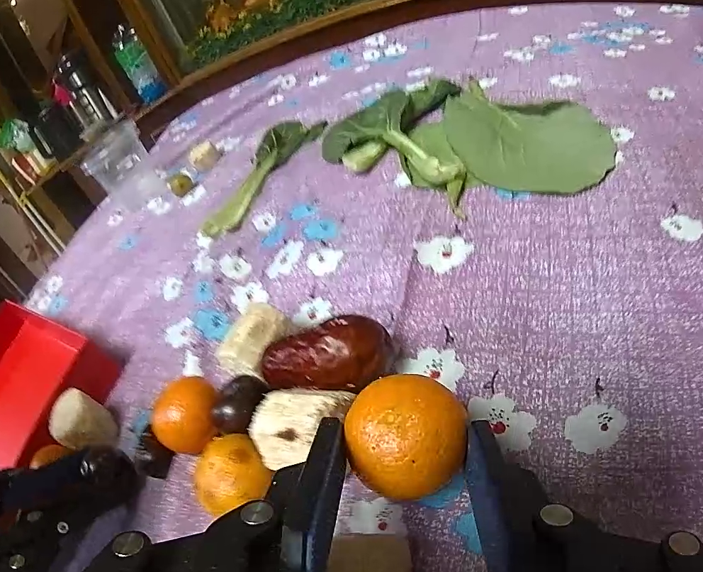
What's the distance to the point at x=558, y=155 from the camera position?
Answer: I'd say 21.8 cm.
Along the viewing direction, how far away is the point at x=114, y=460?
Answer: Looks like 16.4 cm.
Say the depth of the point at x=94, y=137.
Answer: That's 136.8 cm.
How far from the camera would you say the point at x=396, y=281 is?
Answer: Its depth is about 19.6 cm.
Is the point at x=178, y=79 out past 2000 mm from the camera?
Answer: Nope.
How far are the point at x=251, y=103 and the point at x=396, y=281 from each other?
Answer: Roughly 42.2 cm in a straight line.
